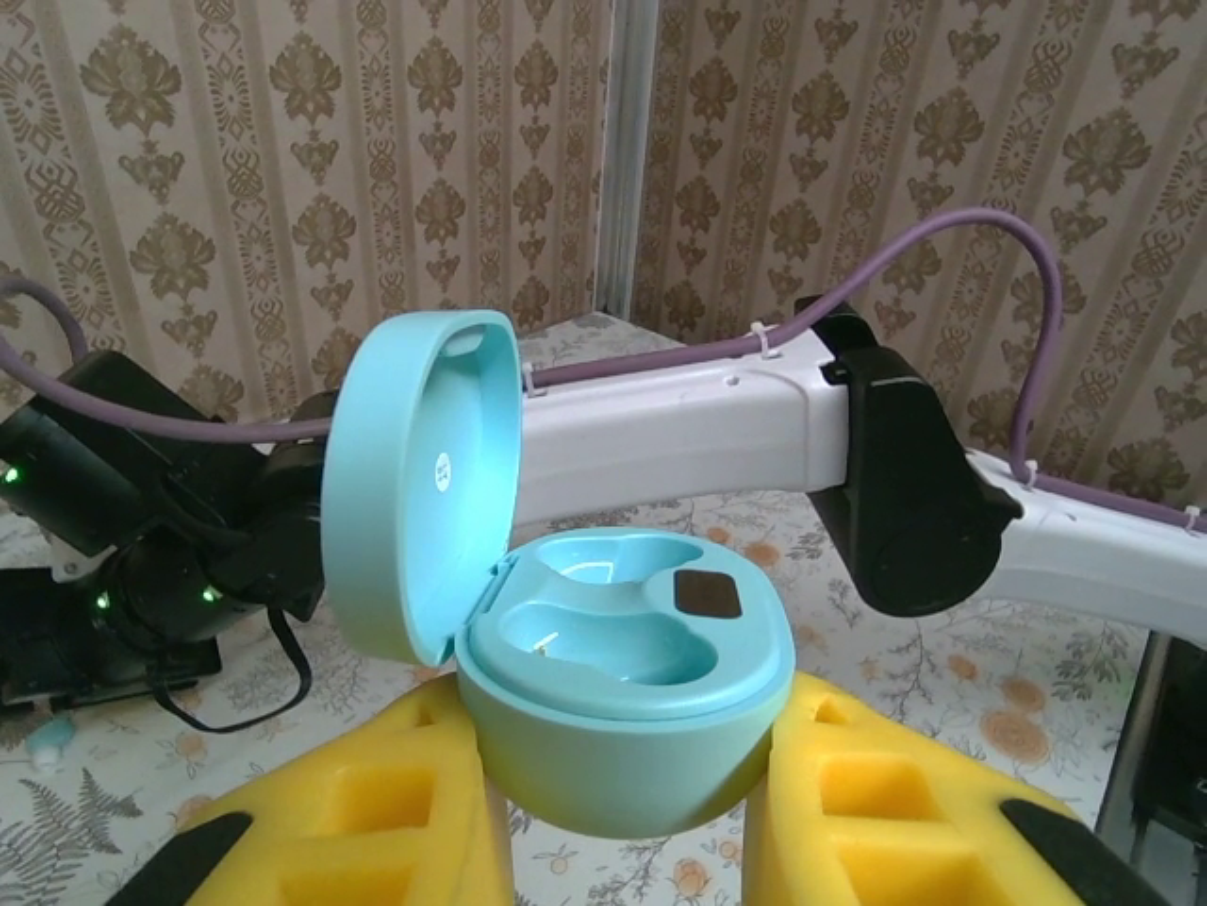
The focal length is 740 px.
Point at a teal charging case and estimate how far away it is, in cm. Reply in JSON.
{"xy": [627, 655], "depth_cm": 8.6}
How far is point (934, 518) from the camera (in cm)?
30.5
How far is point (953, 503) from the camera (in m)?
0.302
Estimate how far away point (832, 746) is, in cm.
7.1
